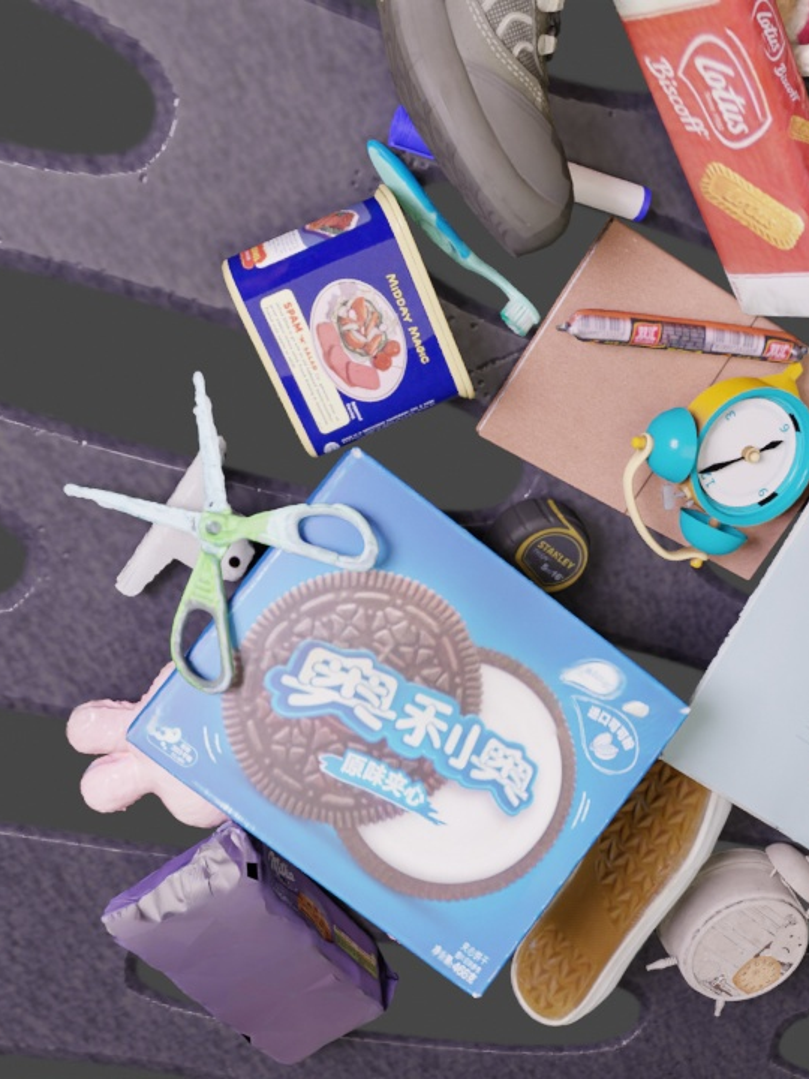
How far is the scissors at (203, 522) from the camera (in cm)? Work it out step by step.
Edges: (194, 371), (361, 571)
Actual size across the view ≈ 13.5 cm
Size in the image = √((361 − 194)² + (571 − 371)²) = 261 px
Focal length ≈ 1370 px
Depth = focal length × actual size ÷ size in the image = 1370 × 13.5 ÷ 261 = 70.9 cm
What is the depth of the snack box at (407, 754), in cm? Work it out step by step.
Edges: (233, 591), (585, 858)
Actual size across the view ≈ 24.1 cm
Size in the image = √((585 − 233)² + (858 − 591)²) = 442 px
Depth = focal length × actual size ÷ size in the image = 1370 × 24.1 ÷ 442 = 74.7 cm
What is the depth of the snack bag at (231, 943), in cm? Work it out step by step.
Edges: (159, 870), (364, 1025)
Actual size across the view ≈ 15.7 cm
Size in the image = √((364 − 159)² + (1025 − 870)²) = 257 px
Depth = focal length × actual size ÷ size in the image = 1370 × 15.7 ÷ 257 = 83.7 cm
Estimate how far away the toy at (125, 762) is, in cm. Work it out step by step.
Edges: (162, 669), (217, 826)
Actual size across the view ≈ 9.6 cm
Size in the image = √((217 − 162)² + (826 − 669)²) = 166 px
Depth = focal length × actual size ÷ size in the image = 1370 × 9.6 ÷ 166 = 79.2 cm
